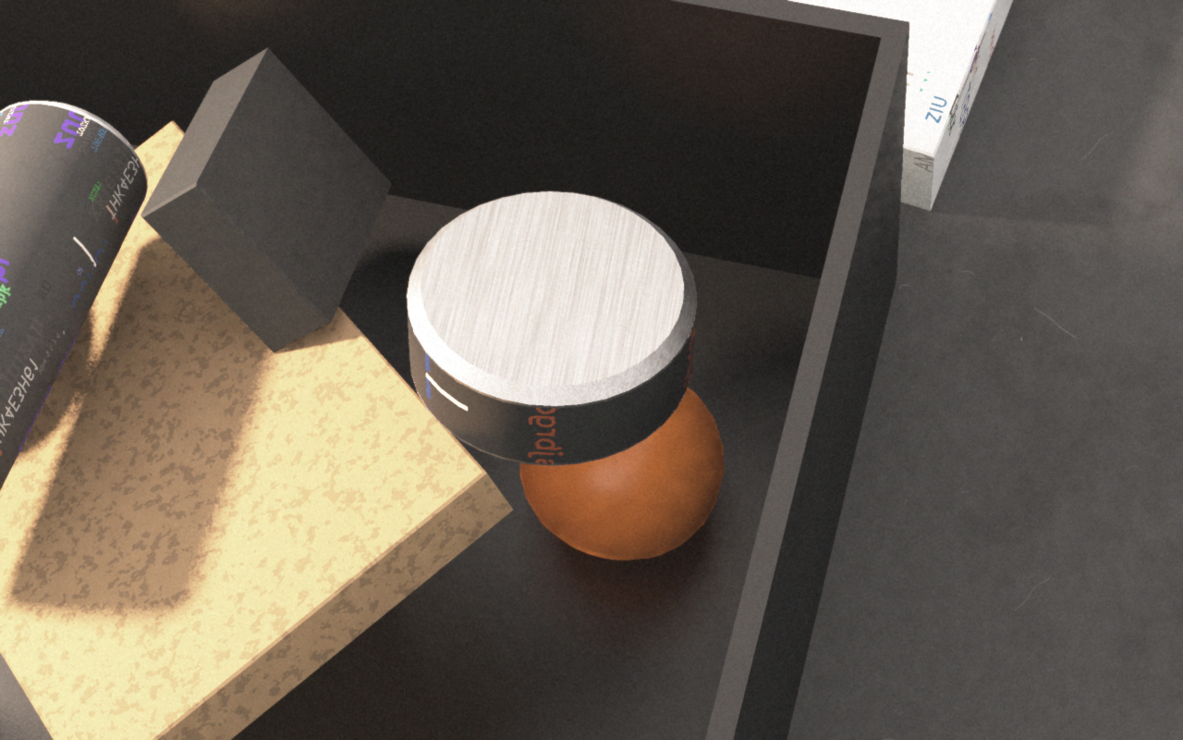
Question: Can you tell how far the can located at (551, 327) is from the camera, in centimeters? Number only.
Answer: 75.8

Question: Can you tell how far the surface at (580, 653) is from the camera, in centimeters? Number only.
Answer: 88.9

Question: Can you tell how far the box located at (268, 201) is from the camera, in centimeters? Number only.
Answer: 80.5

